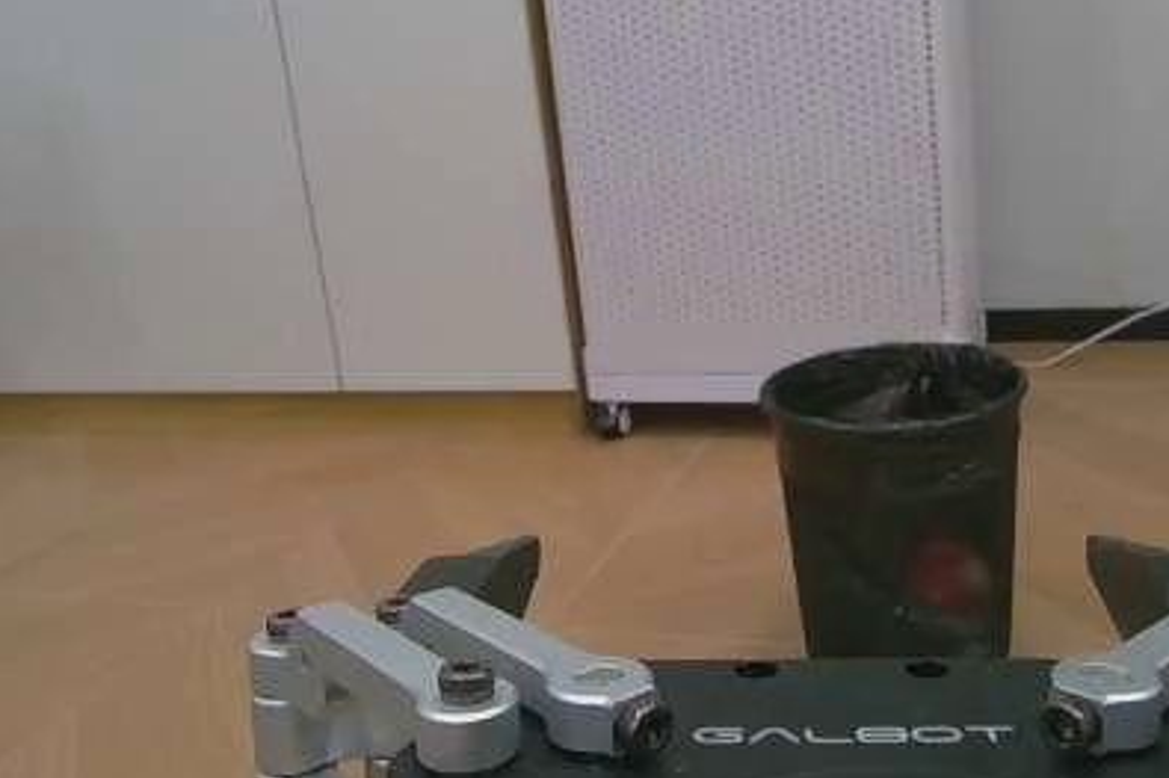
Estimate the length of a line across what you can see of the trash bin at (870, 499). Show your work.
Real size ≈ 19.3 cm
Opposite edges: (785, 499), (1013, 499)
Apparent size = 1013 - 785 = 228 px
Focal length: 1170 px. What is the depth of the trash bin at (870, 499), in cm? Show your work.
Distance = focal length × real size / apparent size = 1170 × 19.3 / 228 = 99.0 cm
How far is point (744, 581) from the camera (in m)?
1.257
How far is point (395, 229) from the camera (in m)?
1.737
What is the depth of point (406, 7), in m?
1.644
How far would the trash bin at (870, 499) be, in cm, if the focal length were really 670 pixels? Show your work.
Distance = focal length × real size / apparent size = 670 × 19.3 / 228 = 56.7 cm
